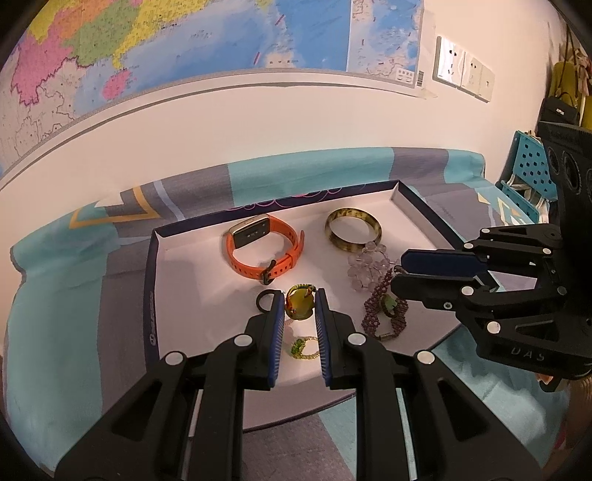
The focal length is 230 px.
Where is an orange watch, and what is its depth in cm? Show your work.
Pixel: (251, 229)
Edges: (228, 231), (295, 264)
Span in pixels = √((295 − 228)² + (264 − 231)²) = 75 px
True span ≈ 6.7 cm
Depth = focal length × true span / span in pixels = 230 × 6.7 / 75 = 20.5 cm
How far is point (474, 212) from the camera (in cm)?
28.7
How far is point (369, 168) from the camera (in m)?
0.32
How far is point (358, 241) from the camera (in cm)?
23.1
